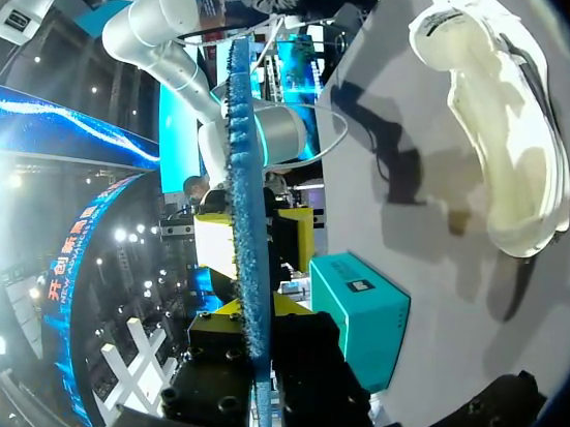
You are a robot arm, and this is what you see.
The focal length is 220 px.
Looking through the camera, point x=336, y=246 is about 86.4 cm away.
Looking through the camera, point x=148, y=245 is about 476.0 cm away.
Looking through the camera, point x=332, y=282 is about 50.5 cm away.
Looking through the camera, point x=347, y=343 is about 35.4 cm away.
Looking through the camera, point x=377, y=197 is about 50.0 cm away.
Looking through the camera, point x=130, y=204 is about 423.4 cm away.
